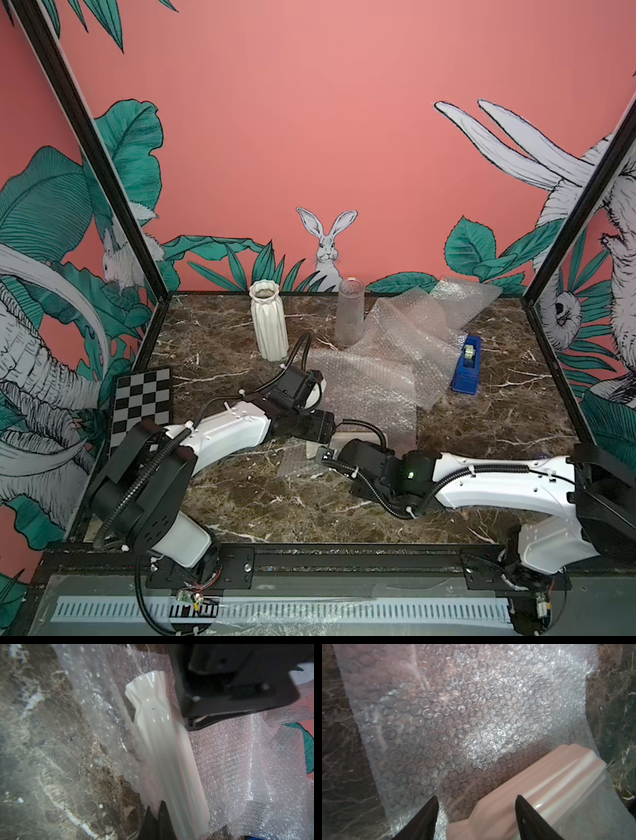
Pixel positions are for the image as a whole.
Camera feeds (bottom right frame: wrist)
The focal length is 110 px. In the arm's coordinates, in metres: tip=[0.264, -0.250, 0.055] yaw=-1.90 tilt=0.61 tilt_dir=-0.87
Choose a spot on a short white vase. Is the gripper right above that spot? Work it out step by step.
Short white vase: at (543, 779)
Going straight down, the gripper lands at: (465, 785)
Gap right in the picture ≈ 0.069 m
Gap up in the picture ≈ 0.012 m
Picture right, in the arm's axes = (cos(yaw), sin(yaw)) = (cos(-1.90), sin(-1.90)) = (-0.323, -0.946)
Picture up, in the arm's axes = (-sin(yaw), cos(yaw)) = (0.946, -0.323)
Move = gap right × picture right + gap up × picture up = 0.069 × (-0.323, -0.946) + 0.012 × (0.946, -0.323) = (-0.011, -0.069) m
Goal = tip + move = (0.264, -0.250) + (-0.011, -0.069) = (0.253, -0.319) m
Length of the move = √((-0.011)² + (-0.069)²) = 0.070 m
Lined up (within 0.02 m)? 0.070 ≥ 0.02, so no
